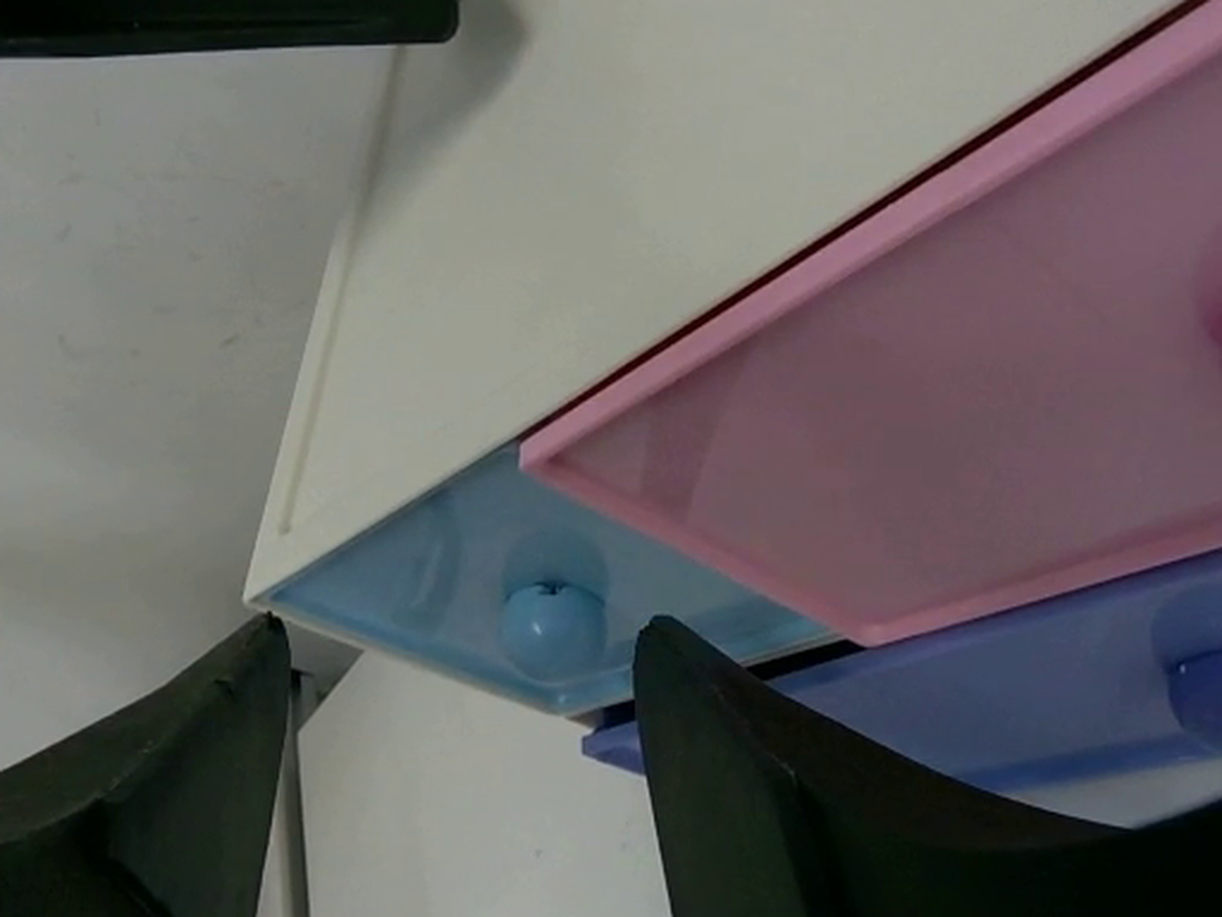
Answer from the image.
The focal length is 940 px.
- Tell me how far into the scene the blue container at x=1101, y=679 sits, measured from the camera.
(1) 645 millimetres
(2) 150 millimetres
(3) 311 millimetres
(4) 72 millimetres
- (2) 150 millimetres
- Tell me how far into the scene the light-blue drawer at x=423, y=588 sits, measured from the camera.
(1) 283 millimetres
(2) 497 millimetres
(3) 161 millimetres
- (3) 161 millimetres
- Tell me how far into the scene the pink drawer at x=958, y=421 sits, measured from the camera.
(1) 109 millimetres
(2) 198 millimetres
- (1) 109 millimetres
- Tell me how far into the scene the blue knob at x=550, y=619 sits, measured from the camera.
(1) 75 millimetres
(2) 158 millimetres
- (2) 158 millimetres
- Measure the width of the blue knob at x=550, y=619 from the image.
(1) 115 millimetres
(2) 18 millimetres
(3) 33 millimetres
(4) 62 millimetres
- (2) 18 millimetres
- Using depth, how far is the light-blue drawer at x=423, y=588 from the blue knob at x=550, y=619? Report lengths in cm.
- 2.2 centimetres
